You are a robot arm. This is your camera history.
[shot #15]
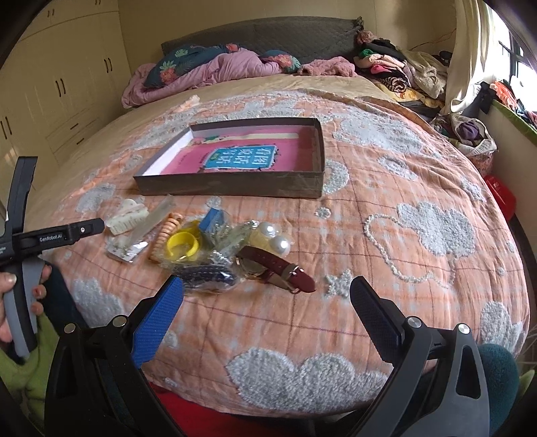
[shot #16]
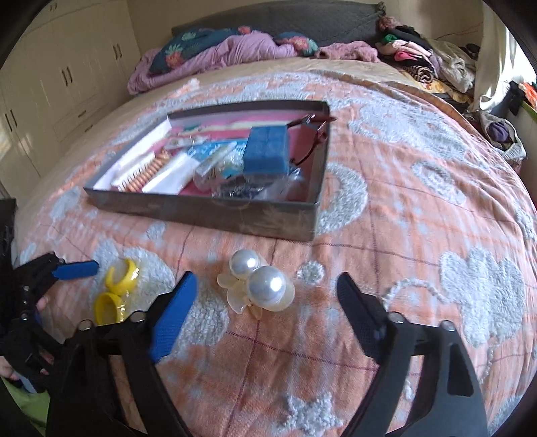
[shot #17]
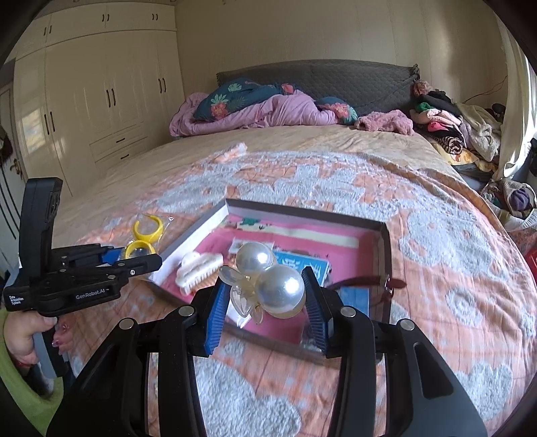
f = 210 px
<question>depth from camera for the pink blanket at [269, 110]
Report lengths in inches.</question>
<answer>Relative to the camera, the pink blanket at [269, 110] sits at a depth of 53.1 inches.</answer>
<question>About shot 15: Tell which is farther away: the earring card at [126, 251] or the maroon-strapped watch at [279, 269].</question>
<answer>Ranking the earring card at [126, 251] and the maroon-strapped watch at [279, 269] by depth, the farther comes out as the earring card.</answer>
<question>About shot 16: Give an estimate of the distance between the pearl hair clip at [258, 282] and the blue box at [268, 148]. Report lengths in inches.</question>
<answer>In the real scene, the pearl hair clip at [258, 282] and the blue box at [268, 148] are separated by 3.4 inches, point to point.</answer>
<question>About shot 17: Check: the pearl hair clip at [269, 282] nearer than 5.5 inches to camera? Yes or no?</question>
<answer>yes</answer>
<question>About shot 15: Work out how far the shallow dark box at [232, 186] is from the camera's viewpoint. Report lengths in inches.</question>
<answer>The distance from the camera to the shallow dark box at [232, 186] is 10.8 inches.</answer>
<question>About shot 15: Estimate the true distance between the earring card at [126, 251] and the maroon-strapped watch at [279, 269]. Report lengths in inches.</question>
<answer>The vector from the earring card at [126, 251] to the maroon-strapped watch at [279, 269] has a length of 8.1 inches.</answer>
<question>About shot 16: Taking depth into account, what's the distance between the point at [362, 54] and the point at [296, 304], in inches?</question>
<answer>The distance separating the point at [362, 54] and the point at [296, 304] is roughly 57.0 inches.</answer>
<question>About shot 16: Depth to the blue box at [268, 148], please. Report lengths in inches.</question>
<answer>From the lens, the blue box at [268, 148] is about 5.3 inches away.</answer>
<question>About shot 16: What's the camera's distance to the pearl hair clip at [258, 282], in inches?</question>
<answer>The distance between the lens and the pearl hair clip at [258, 282] is 4.3 inches.</answer>
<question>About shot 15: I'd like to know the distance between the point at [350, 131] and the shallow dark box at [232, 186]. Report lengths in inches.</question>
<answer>The vector from the point at [350, 131] to the shallow dark box at [232, 186] has a length of 12.4 inches.</answer>
